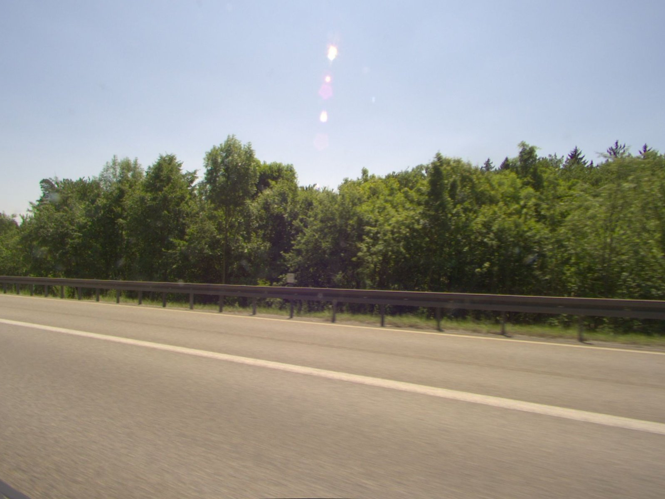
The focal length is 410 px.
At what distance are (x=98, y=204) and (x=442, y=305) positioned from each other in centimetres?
2485

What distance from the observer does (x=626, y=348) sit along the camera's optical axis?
7.47 m

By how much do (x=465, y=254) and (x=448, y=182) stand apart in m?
3.71

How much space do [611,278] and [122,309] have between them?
620 inches

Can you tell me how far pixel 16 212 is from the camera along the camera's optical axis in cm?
3868

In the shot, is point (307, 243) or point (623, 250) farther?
point (307, 243)

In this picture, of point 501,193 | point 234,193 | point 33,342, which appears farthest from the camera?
point 234,193

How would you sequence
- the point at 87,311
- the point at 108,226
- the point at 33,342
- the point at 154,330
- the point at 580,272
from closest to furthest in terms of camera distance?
1. the point at 33,342
2. the point at 154,330
3. the point at 87,311
4. the point at 580,272
5. the point at 108,226

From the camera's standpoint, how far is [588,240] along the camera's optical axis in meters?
16.3

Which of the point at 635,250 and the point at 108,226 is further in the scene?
the point at 108,226

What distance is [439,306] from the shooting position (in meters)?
8.92

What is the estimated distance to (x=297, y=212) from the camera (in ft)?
63.3

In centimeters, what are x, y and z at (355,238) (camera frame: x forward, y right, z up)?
(1658, 91, 41)

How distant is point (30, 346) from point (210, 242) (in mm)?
19480

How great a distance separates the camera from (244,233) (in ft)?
61.4

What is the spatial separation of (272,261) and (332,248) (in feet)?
15.7

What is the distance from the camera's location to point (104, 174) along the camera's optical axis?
27791 mm

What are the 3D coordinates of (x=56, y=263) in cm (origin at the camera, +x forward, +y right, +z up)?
(3090, -2183, -102)

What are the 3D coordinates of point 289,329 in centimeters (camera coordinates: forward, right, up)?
(864, -92, -164)

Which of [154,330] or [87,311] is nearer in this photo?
[154,330]

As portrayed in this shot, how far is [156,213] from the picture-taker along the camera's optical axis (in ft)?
89.1

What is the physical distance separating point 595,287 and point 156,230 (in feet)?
72.1

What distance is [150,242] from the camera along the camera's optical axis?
23.2 meters
